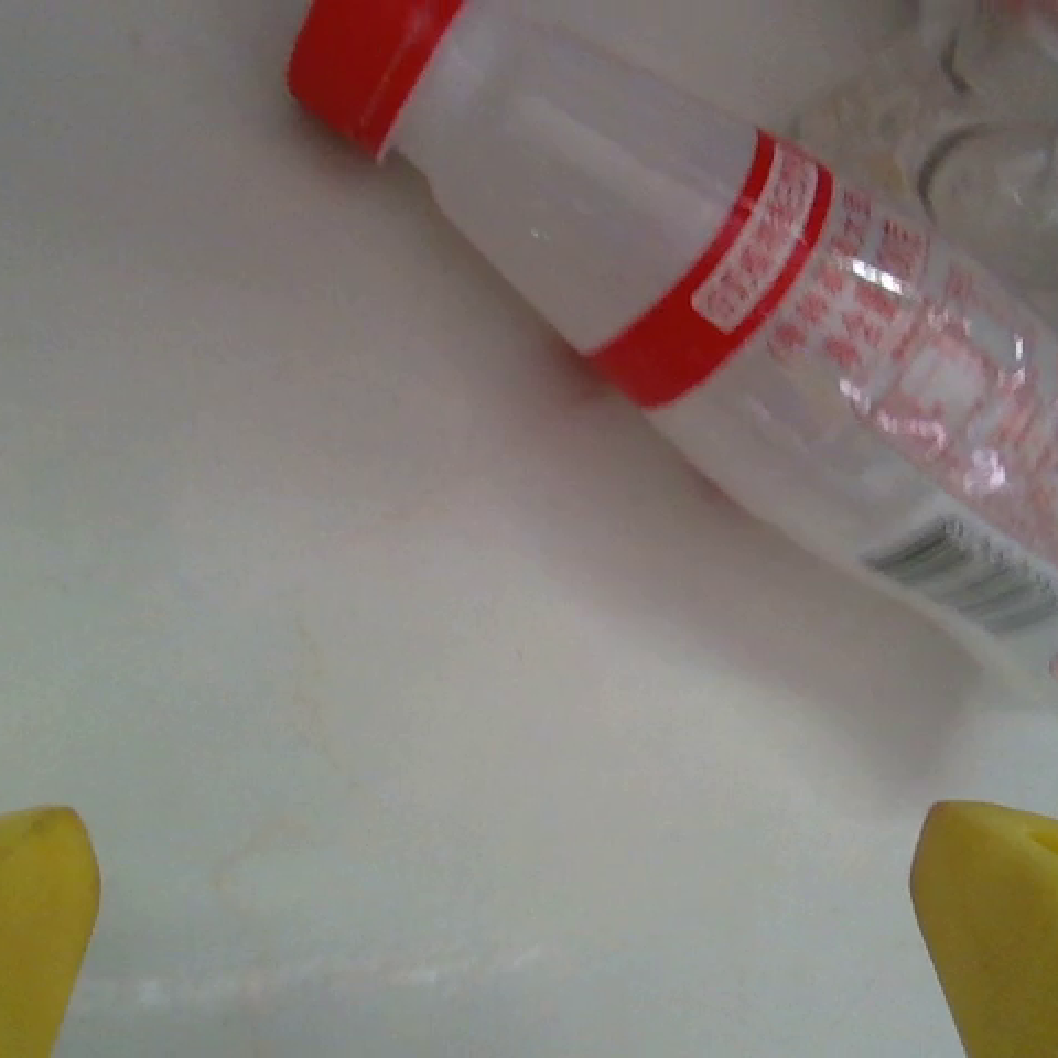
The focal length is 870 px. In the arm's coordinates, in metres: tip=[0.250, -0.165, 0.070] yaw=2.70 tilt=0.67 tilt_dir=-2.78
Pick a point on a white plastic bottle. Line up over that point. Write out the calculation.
White plastic bottle: pixel (827, 358)
Where the gripper would land: (342, 748)
Offset right in the image ≈ 0.058 m
Offset up in the image ≈ 0.060 m
Image right, in the arm's axes = (cos(yaw), sin(yaw)) = (cos(2.70), sin(2.70)) = (-0.904, 0.427)
Image up, in the arm's axes = (-sin(yaw), cos(yaw)) = (-0.427, -0.904)
Move = offset right × image right + offset up × image up = 0.058 × (-0.904, 0.427) + 0.060 × (-0.427, -0.904) = (-0.078, -0.029) m
Target = tip + move = (0.250, -0.165) + (-0.078, -0.029) = (0.172, -0.194) m
Distance to move = √((-0.078)² + (-0.029)²) = 0.083 m
Lined up before moving (within 0.02 m)? 0.083 ≥ 0.02, so no
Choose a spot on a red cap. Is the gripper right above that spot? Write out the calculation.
Red cap: pixel (362, 54)
Where the gripper would land: (342, 748)
Offset right in the image ≈ -0.005 m, after correcting for the viewing angle (in raw pixels, the point is right of the landing spot)
Offset up in the image ≈ 0.099 m
Image right, in the arm's axes = (cos(yaw), sin(yaw)) = (cos(2.70), sin(2.70)) = (-0.904, 0.427)
Image up, in the arm's axes = (-sin(yaw), cos(yaw)) = (-0.427, -0.904)
Move = offset right × image right + offset up × image up = -0.005 × (-0.904, 0.427) + 0.099 × (-0.427, -0.904) = (-0.038, -0.092) m
Target = tip + move = (0.250, -0.165) + (-0.038, -0.092) = (0.212, -0.257) m
Distance to move = √((-0.038)² + (-0.092)²) = 0.100 m
Lined up (within 0.02 m)? 0.100 ≥ 0.02, so no
